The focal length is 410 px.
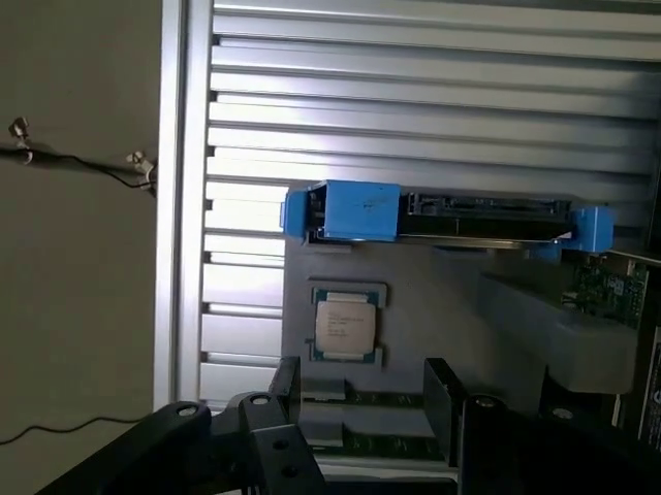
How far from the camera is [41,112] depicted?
3.625 ft

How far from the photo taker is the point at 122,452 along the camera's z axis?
78 mm

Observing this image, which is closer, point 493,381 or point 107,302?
point 493,381

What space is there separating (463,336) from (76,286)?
1187 millimetres

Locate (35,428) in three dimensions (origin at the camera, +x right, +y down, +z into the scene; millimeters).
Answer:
(-886, 532, 1210)

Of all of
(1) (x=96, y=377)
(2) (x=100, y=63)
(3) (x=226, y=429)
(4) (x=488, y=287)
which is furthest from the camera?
(1) (x=96, y=377)

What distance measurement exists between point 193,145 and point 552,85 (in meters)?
0.263

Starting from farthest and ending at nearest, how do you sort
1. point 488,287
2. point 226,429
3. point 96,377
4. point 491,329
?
1. point 96,377
2. point 491,329
3. point 488,287
4. point 226,429

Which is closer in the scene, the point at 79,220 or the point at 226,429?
the point at 226,429

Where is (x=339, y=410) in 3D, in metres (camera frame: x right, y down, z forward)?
(0.007, 0.120, 0.307)

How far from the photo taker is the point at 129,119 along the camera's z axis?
1.093 metres

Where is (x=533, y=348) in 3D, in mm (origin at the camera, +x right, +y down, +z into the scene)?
(100, 47, 197)

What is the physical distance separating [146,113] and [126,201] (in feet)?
0.804

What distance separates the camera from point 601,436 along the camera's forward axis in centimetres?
8.5

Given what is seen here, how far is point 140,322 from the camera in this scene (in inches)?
45.46

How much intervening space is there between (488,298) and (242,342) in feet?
0.596

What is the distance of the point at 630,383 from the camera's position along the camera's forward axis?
0.162 metres

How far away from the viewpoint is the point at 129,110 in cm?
109.0

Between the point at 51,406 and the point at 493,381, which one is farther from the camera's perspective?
the point at 51,406

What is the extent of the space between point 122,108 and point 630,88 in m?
1.150

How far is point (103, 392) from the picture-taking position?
1185 mm

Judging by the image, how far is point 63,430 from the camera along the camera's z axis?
3.955 ft

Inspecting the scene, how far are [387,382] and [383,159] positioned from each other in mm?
166
